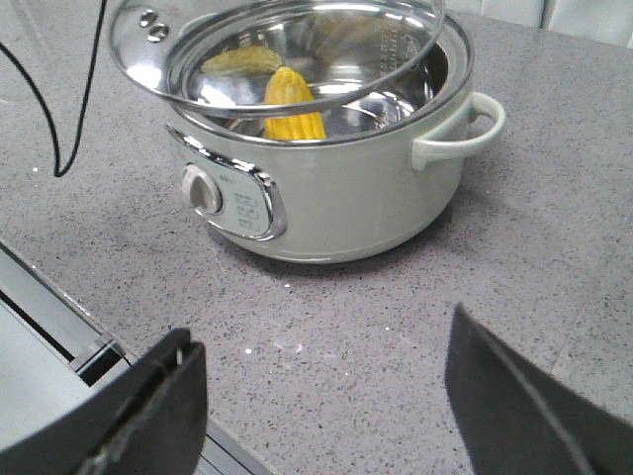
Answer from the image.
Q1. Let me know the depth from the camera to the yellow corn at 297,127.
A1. 38.8cm, roughly.

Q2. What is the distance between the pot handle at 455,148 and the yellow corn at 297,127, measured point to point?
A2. 13.4cm

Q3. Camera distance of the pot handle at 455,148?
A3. 30.7cm.

